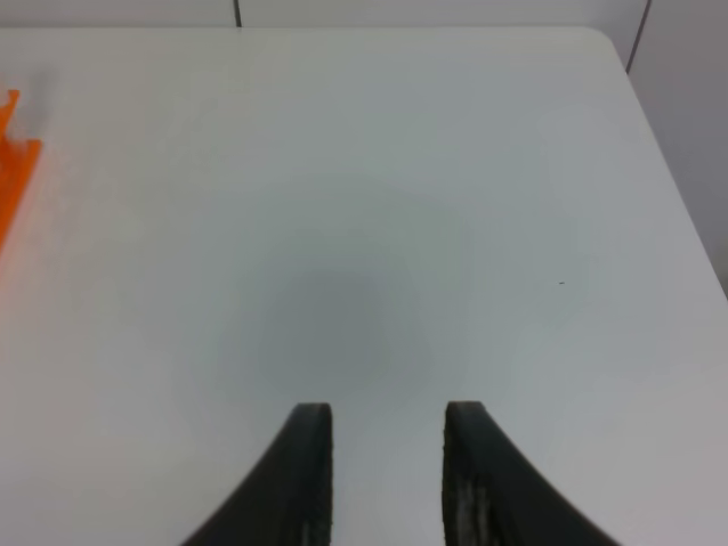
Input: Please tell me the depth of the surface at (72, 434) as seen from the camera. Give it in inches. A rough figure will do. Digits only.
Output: 15
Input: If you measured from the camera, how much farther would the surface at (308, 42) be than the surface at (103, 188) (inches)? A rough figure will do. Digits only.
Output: 5
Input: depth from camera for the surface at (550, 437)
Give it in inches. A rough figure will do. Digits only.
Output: 15
